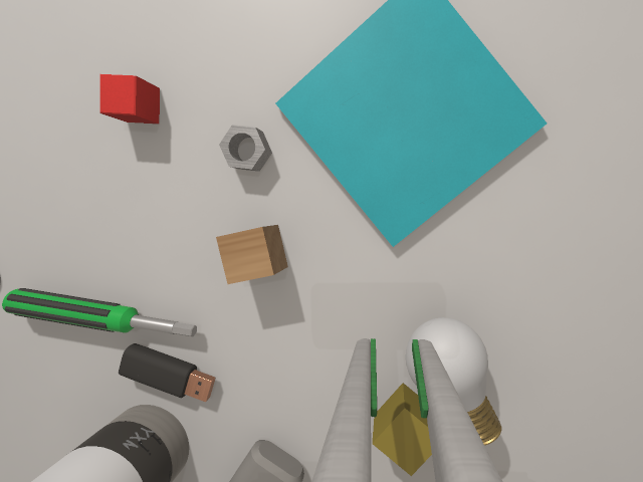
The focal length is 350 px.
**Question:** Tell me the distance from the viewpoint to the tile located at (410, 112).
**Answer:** 0.155 meters

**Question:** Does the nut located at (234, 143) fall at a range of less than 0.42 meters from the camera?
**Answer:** yes

